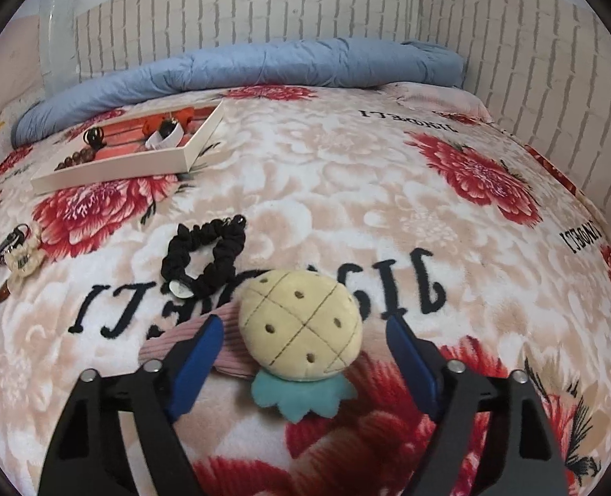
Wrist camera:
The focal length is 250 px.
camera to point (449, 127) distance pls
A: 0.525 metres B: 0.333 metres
A
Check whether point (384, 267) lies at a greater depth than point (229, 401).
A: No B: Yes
B
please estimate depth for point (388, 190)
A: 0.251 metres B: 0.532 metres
A
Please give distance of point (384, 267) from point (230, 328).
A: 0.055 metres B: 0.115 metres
B
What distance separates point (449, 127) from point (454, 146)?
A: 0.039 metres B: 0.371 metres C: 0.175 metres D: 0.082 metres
C
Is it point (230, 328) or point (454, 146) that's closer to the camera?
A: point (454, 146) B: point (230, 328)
B
